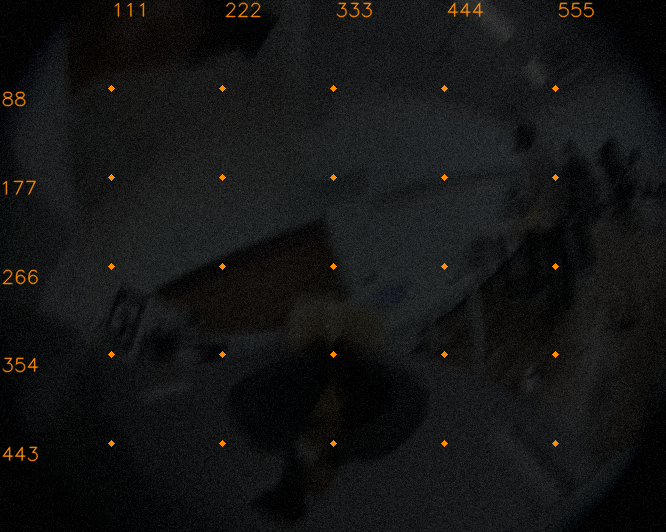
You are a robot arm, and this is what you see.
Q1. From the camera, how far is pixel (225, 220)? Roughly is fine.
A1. Close to 107 centimeters.

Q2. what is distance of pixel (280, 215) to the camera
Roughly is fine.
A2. Pixel (280, 215) sits about 113 centimeters away.

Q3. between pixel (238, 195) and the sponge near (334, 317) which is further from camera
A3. That would be pixel (238, 195).

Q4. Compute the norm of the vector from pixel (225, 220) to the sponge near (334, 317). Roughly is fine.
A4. 132 centimeters

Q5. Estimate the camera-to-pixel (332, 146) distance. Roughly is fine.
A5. About 100 centimeters from the camera.

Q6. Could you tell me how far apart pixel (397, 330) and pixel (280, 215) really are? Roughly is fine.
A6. Approximately 106 centimeters.

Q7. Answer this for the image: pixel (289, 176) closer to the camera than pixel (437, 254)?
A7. Yep.

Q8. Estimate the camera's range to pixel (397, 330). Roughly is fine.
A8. It's roughly 54 centimeters from the lens.

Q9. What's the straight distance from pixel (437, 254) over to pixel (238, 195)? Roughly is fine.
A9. ~192 centimeters

